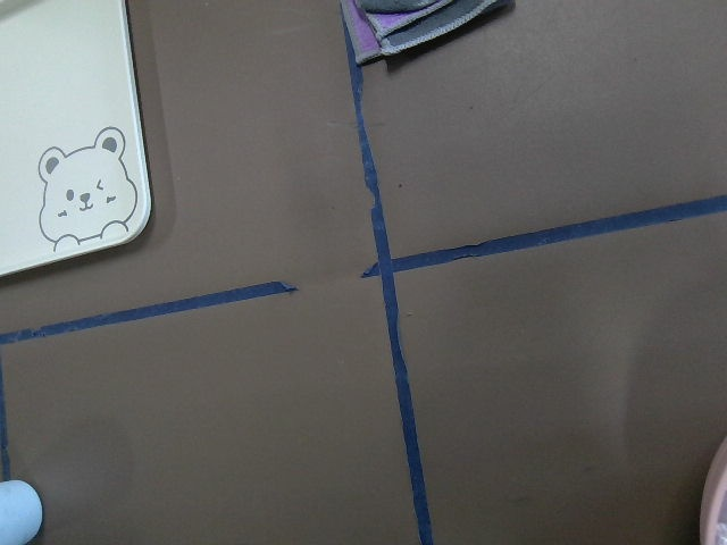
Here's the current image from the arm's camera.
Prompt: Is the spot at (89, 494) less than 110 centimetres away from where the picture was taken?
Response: Yes.

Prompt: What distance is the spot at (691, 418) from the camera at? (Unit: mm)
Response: 324 millimetres.

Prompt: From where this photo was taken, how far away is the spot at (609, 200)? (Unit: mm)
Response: 344 millimetres.

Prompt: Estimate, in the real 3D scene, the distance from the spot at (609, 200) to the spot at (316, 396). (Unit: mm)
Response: 250 millimetres.

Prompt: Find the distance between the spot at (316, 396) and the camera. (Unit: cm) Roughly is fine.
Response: 40 centimetres.

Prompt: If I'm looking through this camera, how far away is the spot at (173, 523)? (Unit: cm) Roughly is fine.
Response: 43 centimetres.

